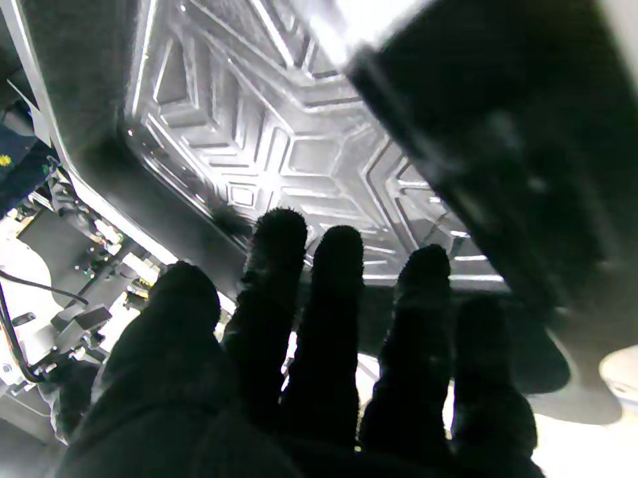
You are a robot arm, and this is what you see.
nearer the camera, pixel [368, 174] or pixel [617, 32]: Pixel [617, 32].
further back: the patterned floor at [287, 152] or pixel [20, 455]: Pixel [20, 455].
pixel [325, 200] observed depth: 22.7 cm.
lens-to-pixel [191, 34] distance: 17.2 cm.
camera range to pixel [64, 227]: 121.1 cm.
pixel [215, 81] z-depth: 19.3 cm.
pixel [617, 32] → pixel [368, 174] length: 10.6 cm.
